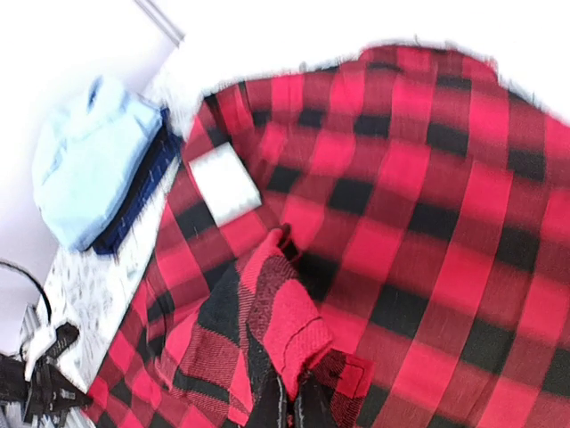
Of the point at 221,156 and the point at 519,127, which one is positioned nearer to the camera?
the point at 519,127

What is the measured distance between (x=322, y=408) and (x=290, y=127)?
1.013 ft

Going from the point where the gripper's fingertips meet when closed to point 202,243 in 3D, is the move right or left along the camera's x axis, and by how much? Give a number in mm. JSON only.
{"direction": "left", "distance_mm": 88}

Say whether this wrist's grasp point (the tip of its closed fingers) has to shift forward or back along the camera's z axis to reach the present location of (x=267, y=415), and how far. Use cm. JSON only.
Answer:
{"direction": "back", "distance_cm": 3.2}

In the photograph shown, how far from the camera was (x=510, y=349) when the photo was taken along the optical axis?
0.165 metres

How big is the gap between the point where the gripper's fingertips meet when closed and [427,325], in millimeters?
157

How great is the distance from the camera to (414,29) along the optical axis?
0.324 meters

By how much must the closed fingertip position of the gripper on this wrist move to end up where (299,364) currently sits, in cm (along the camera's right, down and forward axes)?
(0.2, -0.9, -1.4)

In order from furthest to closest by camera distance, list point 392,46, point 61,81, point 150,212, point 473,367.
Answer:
point 61,81 > point 150,212 > point 392,46 > point 473,367

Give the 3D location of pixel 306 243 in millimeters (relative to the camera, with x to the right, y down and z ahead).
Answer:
(18, 28, 274)

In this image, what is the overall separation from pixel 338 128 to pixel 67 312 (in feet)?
1.717

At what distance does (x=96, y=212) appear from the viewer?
14.05 inches

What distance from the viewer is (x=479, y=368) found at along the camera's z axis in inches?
6.77

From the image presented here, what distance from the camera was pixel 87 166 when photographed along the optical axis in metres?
0.357

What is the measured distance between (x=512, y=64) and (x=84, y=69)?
0.721 meters

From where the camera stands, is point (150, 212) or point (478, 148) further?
point (150, 212)

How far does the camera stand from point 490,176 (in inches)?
8.66

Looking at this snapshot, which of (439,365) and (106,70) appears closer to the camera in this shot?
(439,365)

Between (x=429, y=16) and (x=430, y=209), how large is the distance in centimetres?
26.8

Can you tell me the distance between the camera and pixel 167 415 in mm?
261

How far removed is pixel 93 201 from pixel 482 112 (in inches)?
18.57

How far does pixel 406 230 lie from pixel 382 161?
0.231 ft

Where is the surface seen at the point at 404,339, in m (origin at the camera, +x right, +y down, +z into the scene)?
(0.091, 0.097, 0.207)

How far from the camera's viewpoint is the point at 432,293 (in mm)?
211

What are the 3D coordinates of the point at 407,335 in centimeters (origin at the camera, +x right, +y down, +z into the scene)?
(9.3, 9.4, 20.7)

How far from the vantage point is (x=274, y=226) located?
0.961ft

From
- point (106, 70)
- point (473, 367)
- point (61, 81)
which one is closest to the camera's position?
point (473, 367)
